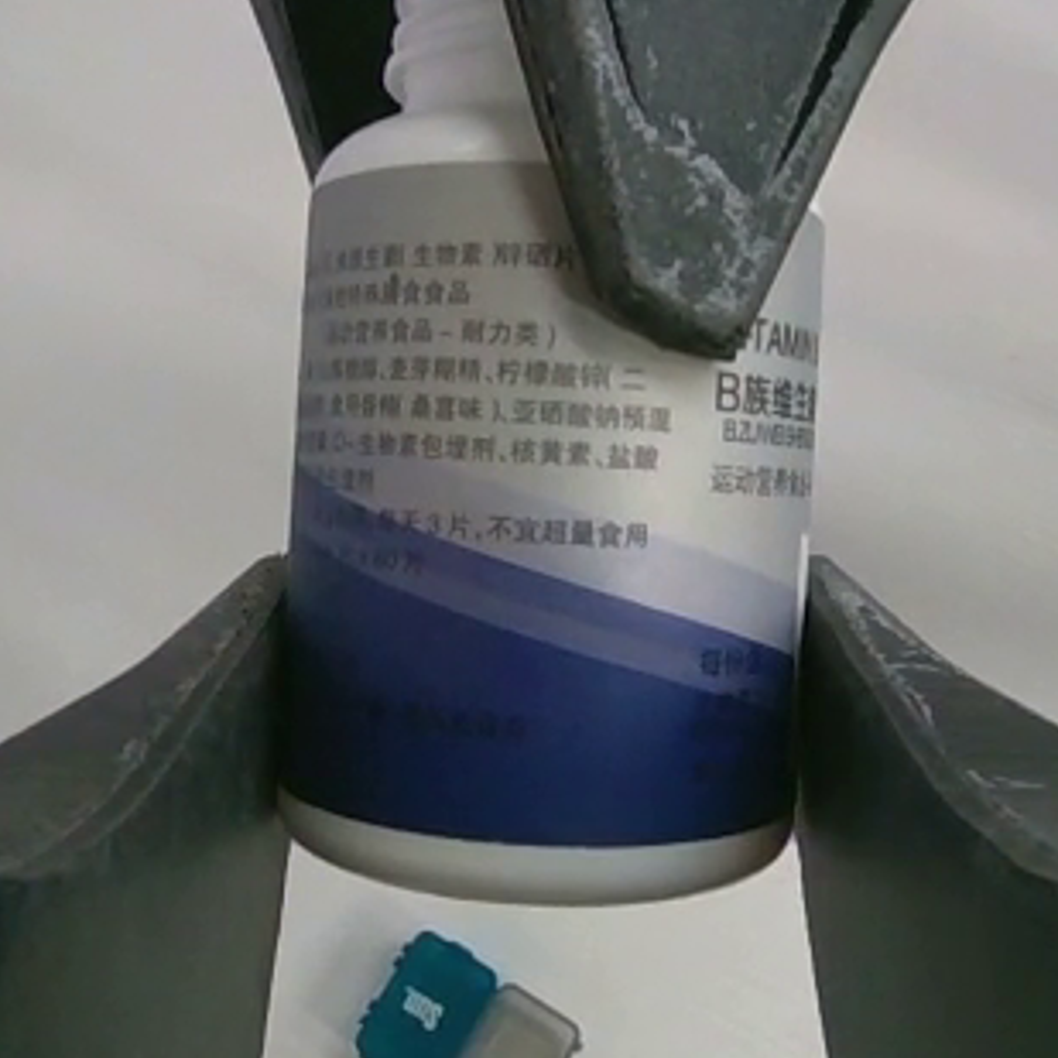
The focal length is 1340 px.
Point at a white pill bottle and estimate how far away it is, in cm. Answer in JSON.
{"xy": [546, 508], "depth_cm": 11.0}
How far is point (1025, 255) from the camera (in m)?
0.507
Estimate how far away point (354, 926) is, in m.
0.415
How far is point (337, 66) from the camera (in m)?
0.151
